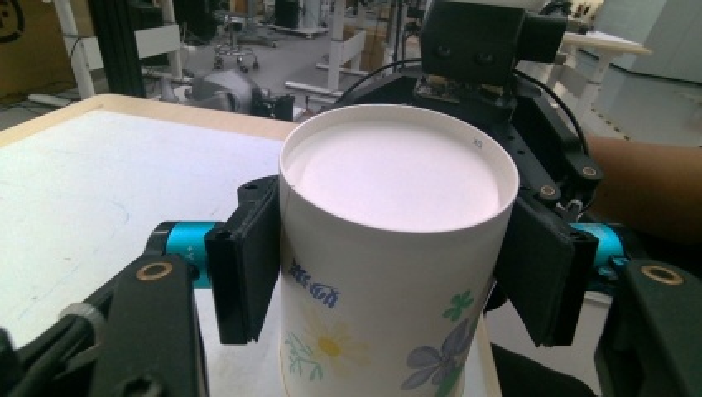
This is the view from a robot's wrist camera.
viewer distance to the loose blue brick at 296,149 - Not in view.
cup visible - Yep.
